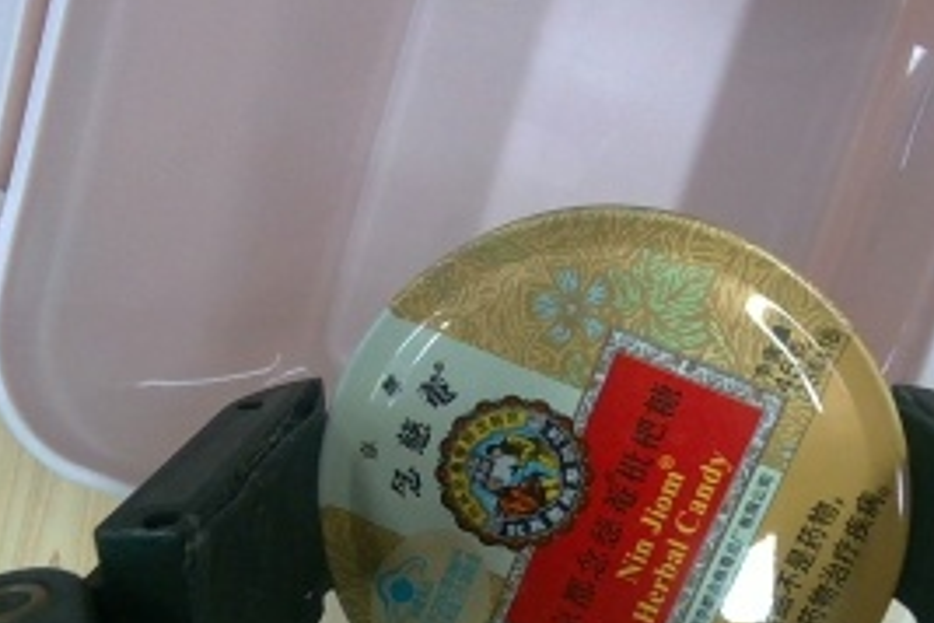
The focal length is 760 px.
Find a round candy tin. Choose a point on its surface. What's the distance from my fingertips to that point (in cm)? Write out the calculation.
Where the fingertips would meet: at (596, 456), depth ≈ 11.4 cm
Round candy tin: at (610, 460), depth ≈ 8.5 cm
Forward = object depth − fingertip depth = 8.5 − 11.4 = -2.9 cm
Right of the fingertips ≈ -0.1 cm
Down from the fingertips ≈ -0.1 cm
Distance = √(forward² + right² + down²) = √((-2.9)² + (-0.1)² + (-0.1)²) = 2.9 cm
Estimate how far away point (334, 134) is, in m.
0.23
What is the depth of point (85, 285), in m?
0.15
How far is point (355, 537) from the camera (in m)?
0.09
